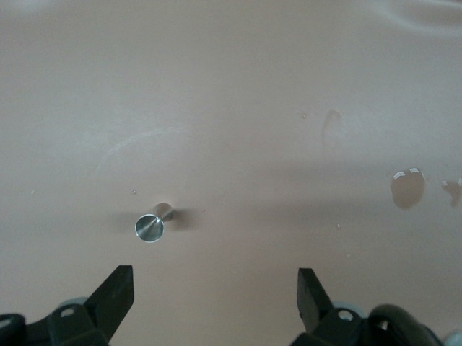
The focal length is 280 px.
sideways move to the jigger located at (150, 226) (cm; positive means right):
-13.0
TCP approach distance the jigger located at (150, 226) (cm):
30.4
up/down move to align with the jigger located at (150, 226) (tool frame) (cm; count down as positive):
5.0
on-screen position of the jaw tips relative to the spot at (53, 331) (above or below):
above
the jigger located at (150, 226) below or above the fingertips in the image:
above
